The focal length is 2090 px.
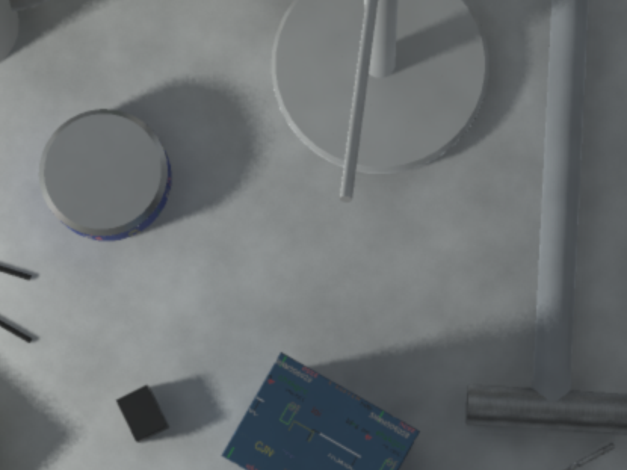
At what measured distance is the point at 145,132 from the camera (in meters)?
1.380

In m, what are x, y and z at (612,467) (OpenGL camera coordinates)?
(0.198, -0.154, -1.377)

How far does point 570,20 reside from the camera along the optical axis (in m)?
1.392

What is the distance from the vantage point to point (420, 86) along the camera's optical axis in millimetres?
1400

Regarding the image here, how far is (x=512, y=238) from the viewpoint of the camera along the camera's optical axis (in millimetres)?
1399

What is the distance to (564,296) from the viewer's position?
1.368m

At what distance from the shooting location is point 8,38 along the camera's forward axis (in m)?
1.405

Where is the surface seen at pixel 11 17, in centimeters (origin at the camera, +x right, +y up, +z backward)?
(-20.2, 14.5, -139.8)

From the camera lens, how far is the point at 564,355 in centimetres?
136.4

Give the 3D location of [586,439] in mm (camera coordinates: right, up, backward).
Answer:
(181, -135, -1380)

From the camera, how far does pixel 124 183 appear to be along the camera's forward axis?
137.6 cm

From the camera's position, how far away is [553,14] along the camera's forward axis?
1400 millimetres
